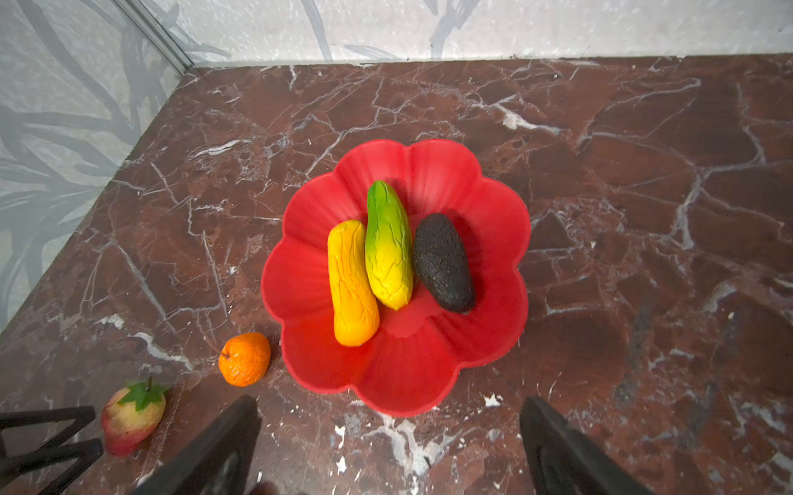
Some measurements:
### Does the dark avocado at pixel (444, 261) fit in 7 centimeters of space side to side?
Yes

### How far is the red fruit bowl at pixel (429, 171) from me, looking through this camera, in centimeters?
30.5 centimeters

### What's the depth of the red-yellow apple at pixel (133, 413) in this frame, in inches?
11.0 inches

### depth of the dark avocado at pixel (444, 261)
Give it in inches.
9.6 inches

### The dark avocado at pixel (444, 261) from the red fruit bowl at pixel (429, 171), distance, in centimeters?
10.8 centimeters

